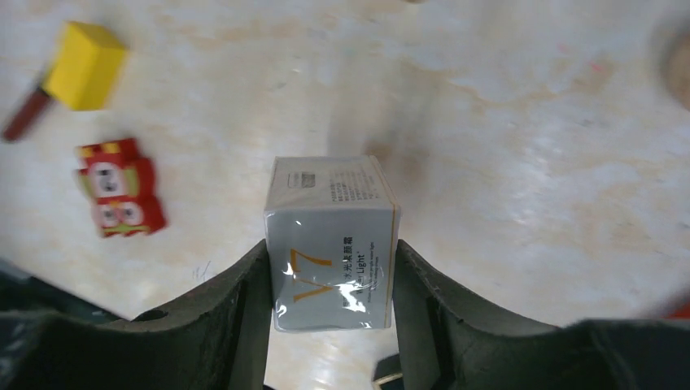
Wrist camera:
Q: The small white box width in centimeters? Digits only.
A: 4.7
Q: wondering how long the small white box is
Give it in centimeters. Digits only.
A: 7.5
Q: which is nearer, the small white box or the yellow block
A: small white box
